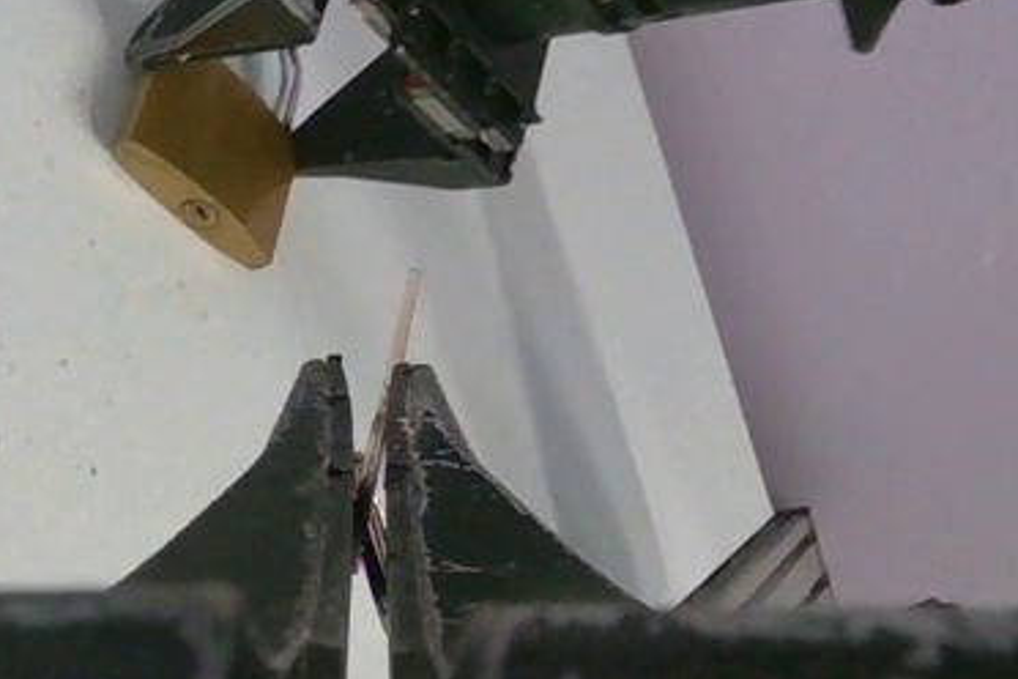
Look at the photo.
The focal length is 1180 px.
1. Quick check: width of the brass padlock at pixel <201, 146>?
6.5 cm, roughly.
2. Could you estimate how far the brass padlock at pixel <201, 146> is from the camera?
About 36.3 cm.
